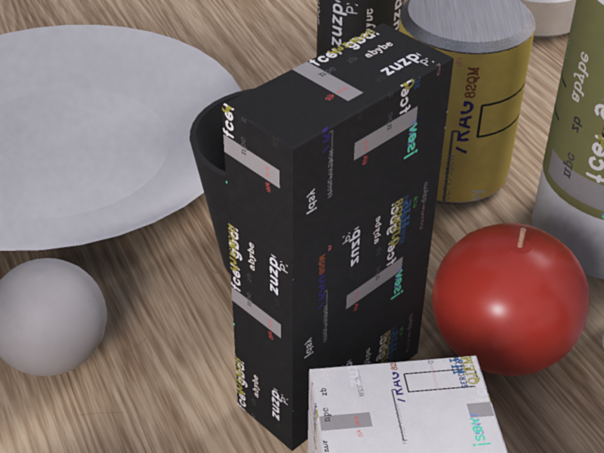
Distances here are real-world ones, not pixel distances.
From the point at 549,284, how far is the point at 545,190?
0.366 ft

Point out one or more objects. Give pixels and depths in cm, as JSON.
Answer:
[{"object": "box", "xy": [331, 217], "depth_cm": 39.2}, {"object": "can", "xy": [476, 87], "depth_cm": 54.4}]

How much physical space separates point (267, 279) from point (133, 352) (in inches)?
5.21

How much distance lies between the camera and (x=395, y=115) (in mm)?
389

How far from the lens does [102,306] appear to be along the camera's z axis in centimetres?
48.6

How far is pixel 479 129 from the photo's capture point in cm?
56.3

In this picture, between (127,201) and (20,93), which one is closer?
(127,201)

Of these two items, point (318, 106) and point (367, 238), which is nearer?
point (318, 106)

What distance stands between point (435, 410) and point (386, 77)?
0.430 feet

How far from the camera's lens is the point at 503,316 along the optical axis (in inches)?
18.04

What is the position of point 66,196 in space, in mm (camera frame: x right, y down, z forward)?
(-139, -18, 598)

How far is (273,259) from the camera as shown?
397 mm

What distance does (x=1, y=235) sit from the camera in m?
0.56

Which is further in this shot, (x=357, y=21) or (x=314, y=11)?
(x=314, y=11)

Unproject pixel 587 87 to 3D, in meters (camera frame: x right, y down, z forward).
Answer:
(0.140, -0.068, 0.498)

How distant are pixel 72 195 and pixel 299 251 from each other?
25.3 centimetres

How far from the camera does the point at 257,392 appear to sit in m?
0.46

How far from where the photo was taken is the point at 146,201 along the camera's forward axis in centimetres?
58.5
